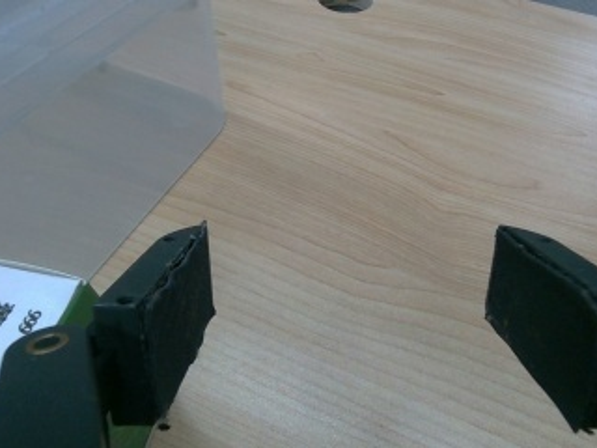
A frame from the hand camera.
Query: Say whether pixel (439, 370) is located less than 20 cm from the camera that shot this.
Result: Yes
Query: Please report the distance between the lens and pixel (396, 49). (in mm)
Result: 319
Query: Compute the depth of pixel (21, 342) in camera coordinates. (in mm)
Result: 65
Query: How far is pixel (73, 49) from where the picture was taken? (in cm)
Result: 14.0
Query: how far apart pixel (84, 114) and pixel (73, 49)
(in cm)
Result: 2.7
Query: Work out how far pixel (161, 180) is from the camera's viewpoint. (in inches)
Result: 8.7
